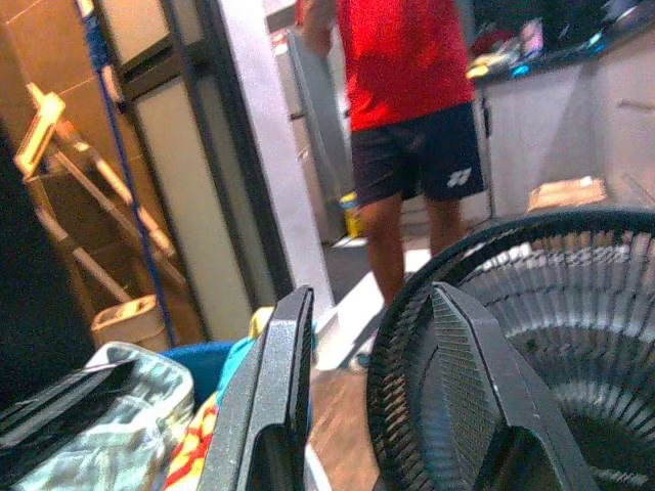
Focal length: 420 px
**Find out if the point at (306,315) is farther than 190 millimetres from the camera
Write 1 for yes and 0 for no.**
0

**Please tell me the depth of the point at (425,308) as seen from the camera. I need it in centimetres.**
approx. 34 centimetres

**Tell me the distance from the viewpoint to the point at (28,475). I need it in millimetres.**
approx. 334 millimetres

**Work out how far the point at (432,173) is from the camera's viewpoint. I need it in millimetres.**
approx. 1162 millimetres

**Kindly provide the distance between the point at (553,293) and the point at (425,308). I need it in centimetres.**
approx. 9 centimetres

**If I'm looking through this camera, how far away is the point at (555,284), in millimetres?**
approx. 292 millimetres

